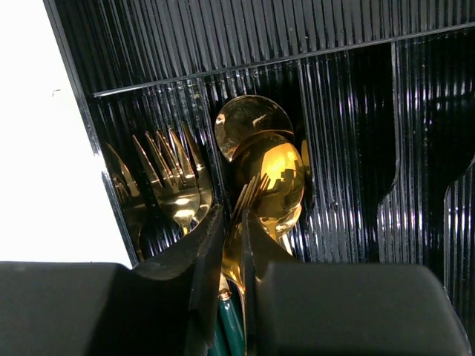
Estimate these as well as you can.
the gold fork at (252, 191) left or right of hand ... Right
